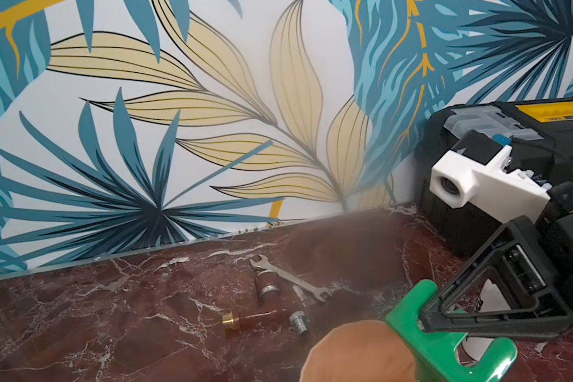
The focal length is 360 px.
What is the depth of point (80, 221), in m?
0.594
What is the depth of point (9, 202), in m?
0.548
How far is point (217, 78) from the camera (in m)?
0.538
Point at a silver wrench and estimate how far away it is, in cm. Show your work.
Position in the image: (325, 293)
Edge pixels: (258, 260), (327, 296)
Apparent size = √((327 - 258)² + (296 - 260)²) = 78 px
Actual size ≈ 12.8 cm
Distance = focal length × actual size / apparent size = 360 × 12.8 / 78 = 59.1 cm
